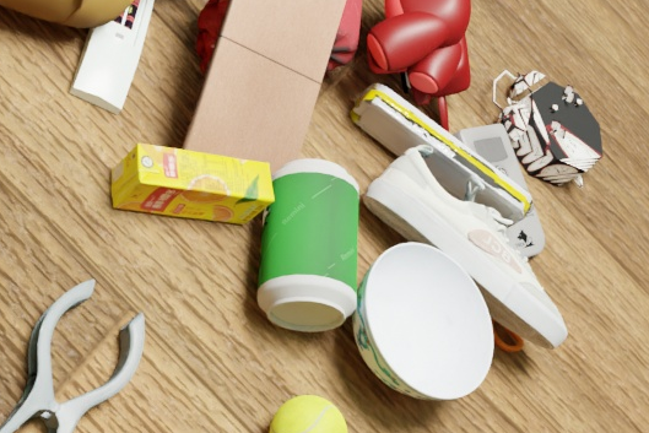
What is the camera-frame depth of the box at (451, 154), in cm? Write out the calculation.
Opposite edges: (359, 97), (523, 218)
True size across the line of sight ≈ 21.1 cm
Size in pixels = √((523 − 359)² + (218 − 97)²) = 204 px
Focal length ≈ 1130 px
Depth = focal length × true size ÷ size in pixels = 1130 × 21.1 ÷ 204 = 116.9 cm
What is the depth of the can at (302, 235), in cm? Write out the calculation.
Opposite edges: (318, 159), (303, 332)
True size across the line of sight ≈ 15.7 cm
Size in pixels = √((318 − 303)² + (332 − 159)²) = 174 px
Depth = focal length × true size ÷ size in pixels = 1130 × 15.7 ÷ 174 = 102.0 cm
